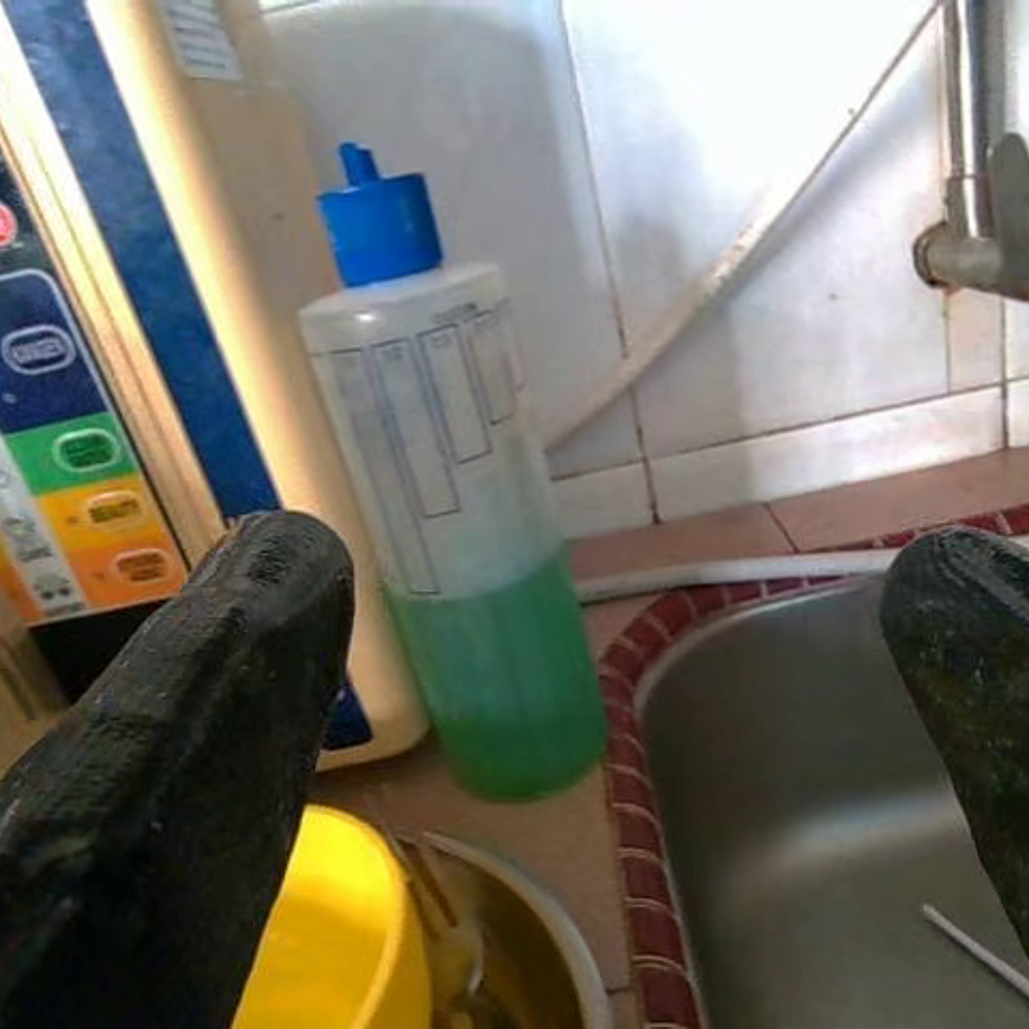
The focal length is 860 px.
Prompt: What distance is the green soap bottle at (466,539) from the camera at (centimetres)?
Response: roughly 25.5cm

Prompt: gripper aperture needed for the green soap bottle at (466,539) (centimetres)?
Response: roughly 5.6cm

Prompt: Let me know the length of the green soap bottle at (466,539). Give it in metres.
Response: roughly 0.210m

